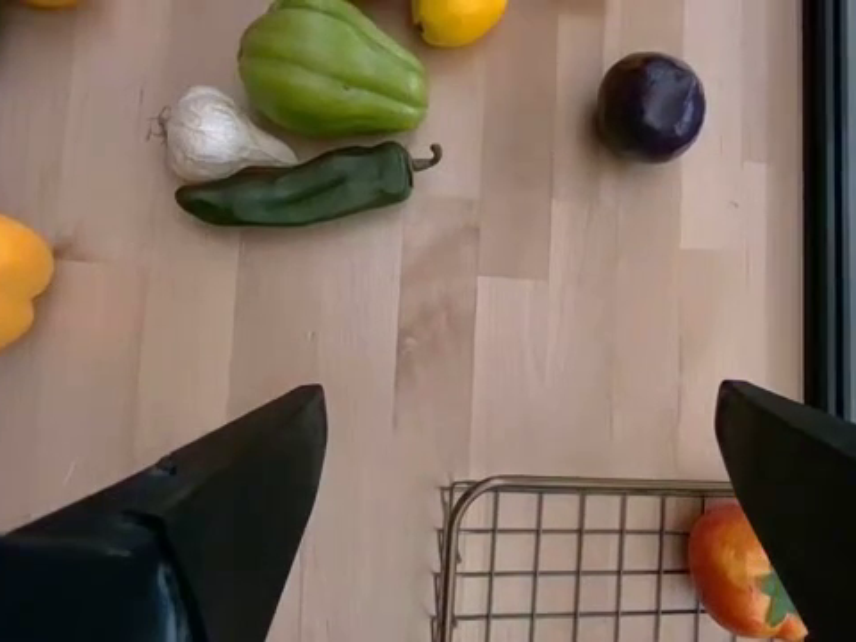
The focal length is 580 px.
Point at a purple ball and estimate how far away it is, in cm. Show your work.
Location: (650, 104)
Opposite edges: (596, 107), (705, 107)
Size in pixels = 705 - 596 = 109 px
True size ≈ 6.5 cm
Depth = focal length × true size / size in pixels = 580 × 6.5 / 109 = 34.6 cm
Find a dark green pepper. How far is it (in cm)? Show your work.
Location: (302, 189)
Opposite edges: (192, 215), (432, 163)
Size in pixels = √((432 - 192)² + (215 - 163)²) = 246 px
True size ≈ 14.0 cm
Depth = focal length × true size / size in pixels = 580 × 14.0 / 246 = 33.0 cm
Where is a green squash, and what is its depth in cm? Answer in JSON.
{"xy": [330, 68], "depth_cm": 30.3}
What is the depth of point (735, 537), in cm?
34.5
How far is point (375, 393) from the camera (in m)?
0.34
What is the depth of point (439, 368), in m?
0.35
